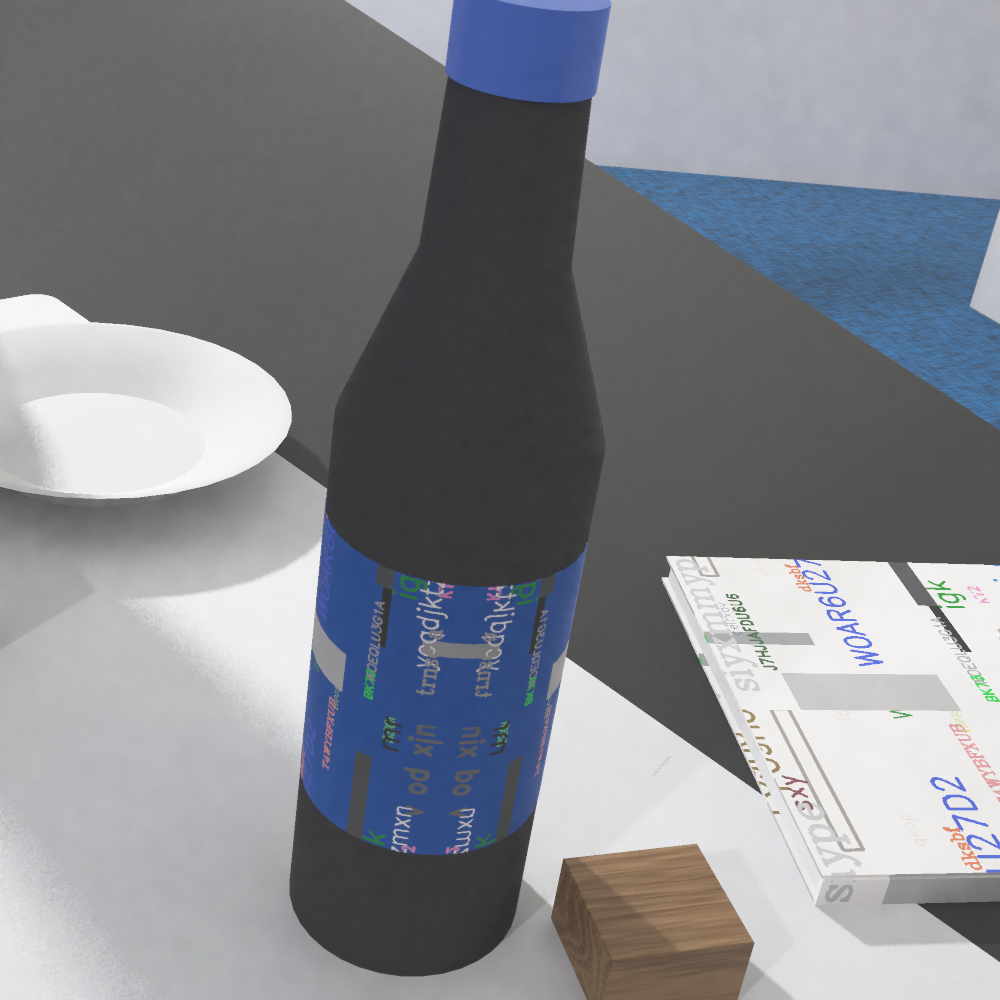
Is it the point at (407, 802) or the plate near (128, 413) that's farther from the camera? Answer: The plate near (128, 413) is deeper.
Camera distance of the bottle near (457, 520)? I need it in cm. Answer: The camera is 31.7 centimetres from the bottle near (457, 520).
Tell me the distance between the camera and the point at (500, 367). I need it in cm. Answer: Roughly 30.9 centimetres.
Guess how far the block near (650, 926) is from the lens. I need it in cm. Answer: The camera is 37.7 centimetres from the block near (650, 926).
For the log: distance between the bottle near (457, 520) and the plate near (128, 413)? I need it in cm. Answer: I get 32.3 centimetres.
